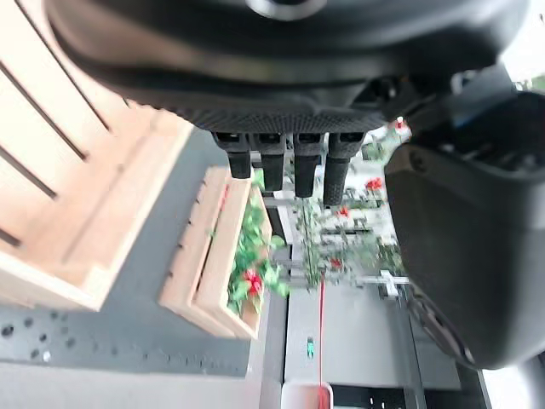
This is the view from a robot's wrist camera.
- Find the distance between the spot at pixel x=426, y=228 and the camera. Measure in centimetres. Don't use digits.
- Eight centimetres
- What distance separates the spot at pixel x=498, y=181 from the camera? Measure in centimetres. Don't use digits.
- Five centimetres
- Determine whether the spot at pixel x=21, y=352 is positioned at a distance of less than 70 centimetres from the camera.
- Yes
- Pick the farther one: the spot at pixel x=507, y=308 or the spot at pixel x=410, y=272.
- The spot at pixel x=410, y=272
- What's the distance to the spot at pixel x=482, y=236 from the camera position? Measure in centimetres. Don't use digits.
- Six centimetres
